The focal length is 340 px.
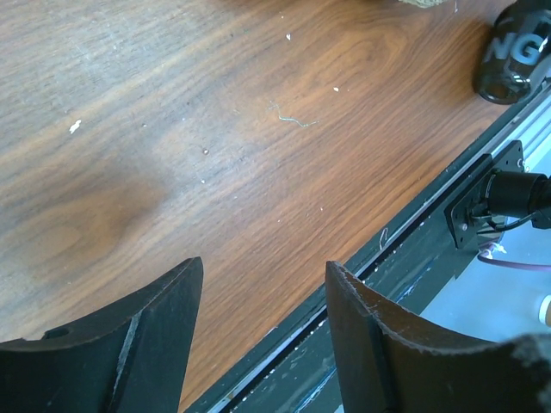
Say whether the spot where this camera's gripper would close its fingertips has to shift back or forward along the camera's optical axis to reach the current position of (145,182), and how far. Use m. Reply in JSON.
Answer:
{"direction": "forward", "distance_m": 0.081}

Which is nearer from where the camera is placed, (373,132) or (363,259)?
(373,132)

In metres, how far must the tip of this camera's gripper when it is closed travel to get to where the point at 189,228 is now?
0.12

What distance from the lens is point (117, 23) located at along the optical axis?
8.06 inches

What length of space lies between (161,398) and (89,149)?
0.17 meters

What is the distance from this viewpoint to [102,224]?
219 mm

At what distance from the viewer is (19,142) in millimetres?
188

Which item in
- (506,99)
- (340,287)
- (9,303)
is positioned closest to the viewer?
(340,287)

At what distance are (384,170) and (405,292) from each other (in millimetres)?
159

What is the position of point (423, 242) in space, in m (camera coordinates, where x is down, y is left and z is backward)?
(0.042, -0.180, -0.423)

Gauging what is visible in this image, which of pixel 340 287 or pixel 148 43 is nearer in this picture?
pixel 340 287

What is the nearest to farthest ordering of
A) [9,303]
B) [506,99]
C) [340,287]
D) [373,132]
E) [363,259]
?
[340,287] → [9,303] → [373,132] → [363,259] → [506,99]

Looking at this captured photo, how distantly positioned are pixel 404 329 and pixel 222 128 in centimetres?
21.2

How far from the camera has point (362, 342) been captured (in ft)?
0.28

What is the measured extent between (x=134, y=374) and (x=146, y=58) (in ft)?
0.67

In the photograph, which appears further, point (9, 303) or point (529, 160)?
point (529, 160)

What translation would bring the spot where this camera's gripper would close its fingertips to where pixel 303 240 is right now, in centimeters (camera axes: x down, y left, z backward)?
(0.5, -2.9, -16.9)

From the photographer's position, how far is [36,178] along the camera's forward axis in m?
0.20

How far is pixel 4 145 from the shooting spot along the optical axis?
0.608 ft

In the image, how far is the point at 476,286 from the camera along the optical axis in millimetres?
516

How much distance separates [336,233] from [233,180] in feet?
0.42

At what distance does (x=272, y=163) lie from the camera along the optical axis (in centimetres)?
28.4

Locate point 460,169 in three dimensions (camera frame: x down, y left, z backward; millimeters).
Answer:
(-54, -242, -451)

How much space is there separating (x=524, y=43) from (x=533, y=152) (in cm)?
23.8

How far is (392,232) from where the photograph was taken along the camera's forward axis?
0.39 metres

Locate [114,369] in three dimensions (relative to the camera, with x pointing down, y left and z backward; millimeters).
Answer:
(33, 34, -68)

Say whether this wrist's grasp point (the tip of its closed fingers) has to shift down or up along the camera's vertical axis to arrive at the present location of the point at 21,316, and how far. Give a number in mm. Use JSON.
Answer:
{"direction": "down", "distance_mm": 41}
